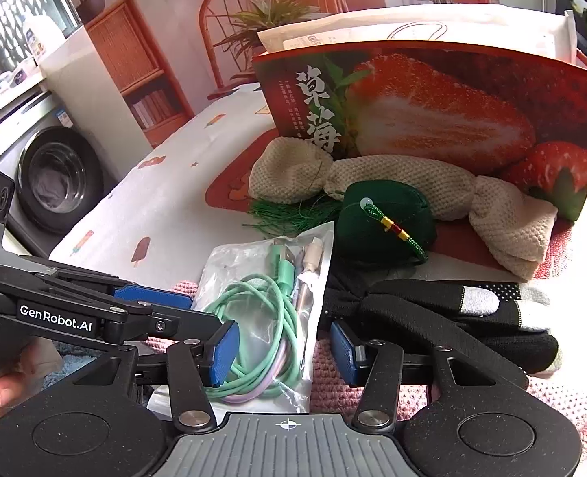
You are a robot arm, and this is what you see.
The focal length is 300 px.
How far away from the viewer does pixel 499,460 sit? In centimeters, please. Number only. 3.4
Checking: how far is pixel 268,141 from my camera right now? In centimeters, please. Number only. 40.3
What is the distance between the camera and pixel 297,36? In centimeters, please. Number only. 22.1
